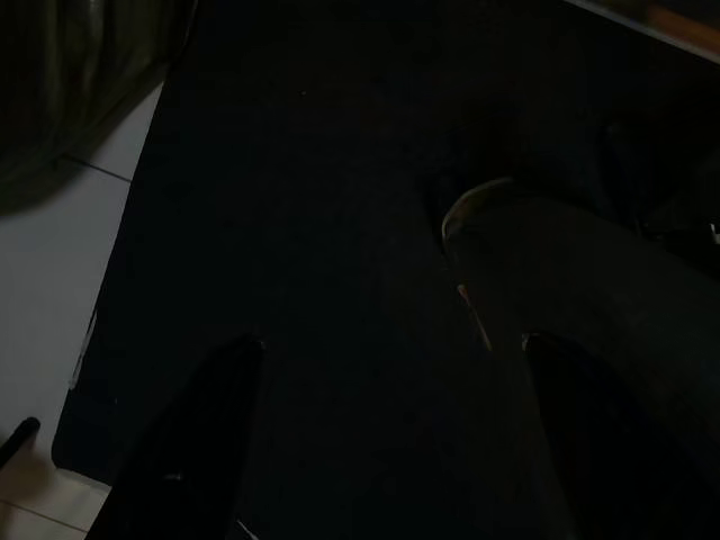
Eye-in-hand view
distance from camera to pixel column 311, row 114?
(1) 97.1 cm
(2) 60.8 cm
2
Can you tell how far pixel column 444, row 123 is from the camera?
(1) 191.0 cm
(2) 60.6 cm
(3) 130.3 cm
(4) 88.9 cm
2
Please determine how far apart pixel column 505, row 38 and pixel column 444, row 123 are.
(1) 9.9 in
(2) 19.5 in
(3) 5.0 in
3
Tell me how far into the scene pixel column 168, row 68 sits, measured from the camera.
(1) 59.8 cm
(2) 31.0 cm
1
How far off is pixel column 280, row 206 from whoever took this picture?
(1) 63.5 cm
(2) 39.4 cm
1
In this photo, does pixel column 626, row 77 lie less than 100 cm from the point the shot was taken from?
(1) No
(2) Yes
2
